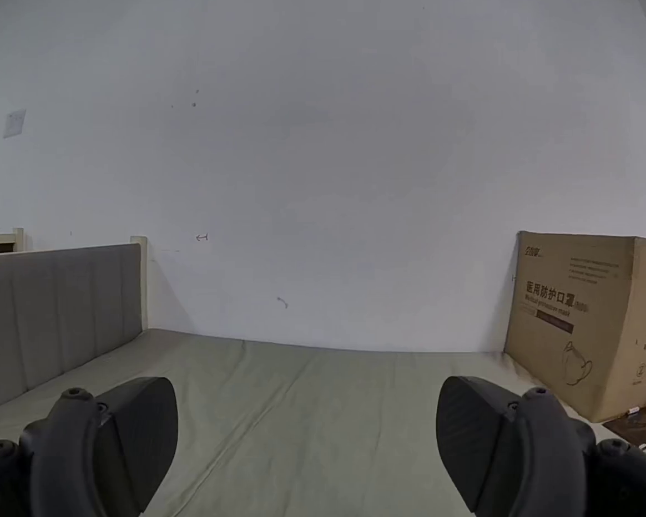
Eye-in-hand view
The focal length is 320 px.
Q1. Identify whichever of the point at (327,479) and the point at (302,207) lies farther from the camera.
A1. The point at (302,207).

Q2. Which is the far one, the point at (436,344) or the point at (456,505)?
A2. The point at (436,344).

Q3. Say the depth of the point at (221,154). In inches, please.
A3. 44.6 in.

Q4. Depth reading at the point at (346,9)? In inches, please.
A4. 41.8 in.

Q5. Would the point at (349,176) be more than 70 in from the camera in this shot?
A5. No.

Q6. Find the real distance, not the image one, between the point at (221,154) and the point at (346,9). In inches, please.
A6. 32.4 in.

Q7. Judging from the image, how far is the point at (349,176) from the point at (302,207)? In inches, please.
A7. 8.2 in.

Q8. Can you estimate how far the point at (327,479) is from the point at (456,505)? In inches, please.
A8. 9.3 in.

